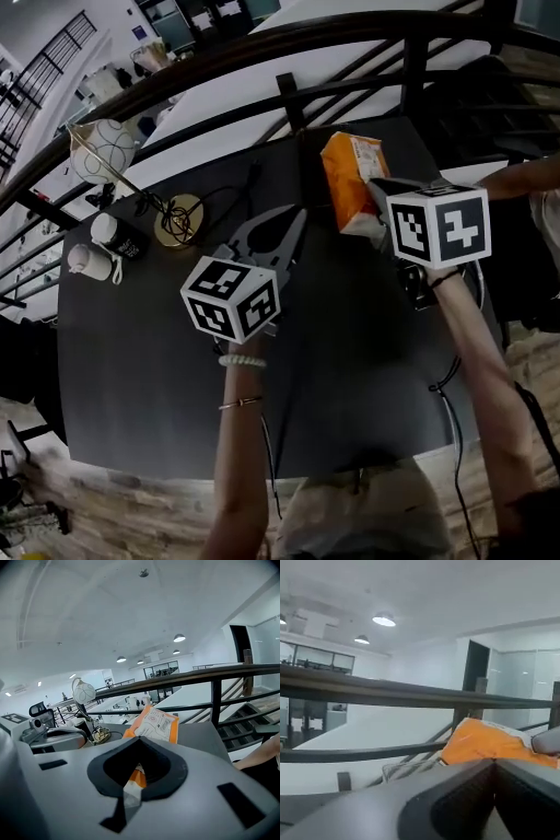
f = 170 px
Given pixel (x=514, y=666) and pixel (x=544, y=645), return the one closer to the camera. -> Pixel (x=544, y=645).
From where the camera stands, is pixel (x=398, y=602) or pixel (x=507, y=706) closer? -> Pixel (x=507, y=706).
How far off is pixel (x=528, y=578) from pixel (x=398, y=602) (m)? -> Approximately 3.17 metres.
